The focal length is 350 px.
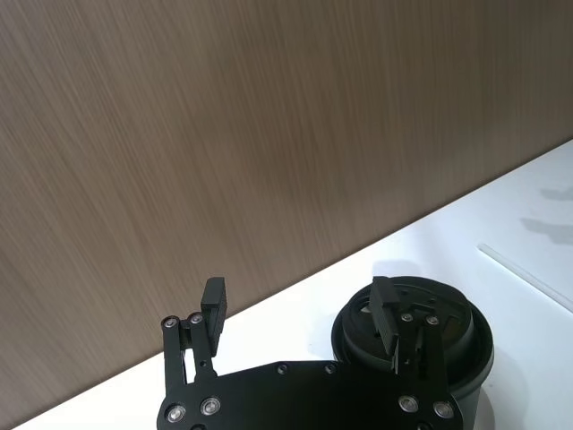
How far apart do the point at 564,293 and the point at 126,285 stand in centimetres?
41.8

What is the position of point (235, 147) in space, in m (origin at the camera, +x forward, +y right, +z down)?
(0.362, -0.051, -0.071)

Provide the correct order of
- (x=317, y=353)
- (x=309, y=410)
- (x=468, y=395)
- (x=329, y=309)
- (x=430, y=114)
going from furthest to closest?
(x=430, y=114) → (x=329, y=309) → (x=317, y=353) → (x=468, y=395) → (x=309, y=410)

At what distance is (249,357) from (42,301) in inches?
8.01

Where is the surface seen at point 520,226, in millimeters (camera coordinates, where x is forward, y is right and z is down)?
(424, 285, 11)

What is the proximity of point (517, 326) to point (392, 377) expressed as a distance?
25.0 cm

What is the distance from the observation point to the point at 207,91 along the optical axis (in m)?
0.334

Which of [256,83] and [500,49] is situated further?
[500,49]

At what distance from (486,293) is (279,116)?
27.4 cm

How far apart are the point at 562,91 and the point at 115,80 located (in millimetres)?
646

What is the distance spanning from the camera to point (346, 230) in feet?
1.498

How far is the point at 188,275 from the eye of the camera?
15.03 inches

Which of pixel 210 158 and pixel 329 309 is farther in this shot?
pixel 329 309

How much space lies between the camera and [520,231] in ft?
1.362

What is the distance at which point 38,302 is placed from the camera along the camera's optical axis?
32.7 cm

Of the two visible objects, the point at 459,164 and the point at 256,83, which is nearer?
the point at 256,83

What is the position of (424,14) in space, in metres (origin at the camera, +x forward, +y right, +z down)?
(0.407, 0.163, -0.236)

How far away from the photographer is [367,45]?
0.389 metres

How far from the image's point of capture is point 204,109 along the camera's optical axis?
1.108ft

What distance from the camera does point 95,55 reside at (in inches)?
11.38

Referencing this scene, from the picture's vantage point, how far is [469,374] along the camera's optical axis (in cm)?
17.5

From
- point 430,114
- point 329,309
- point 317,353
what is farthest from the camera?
point 430,114

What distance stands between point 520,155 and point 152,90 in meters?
0.555
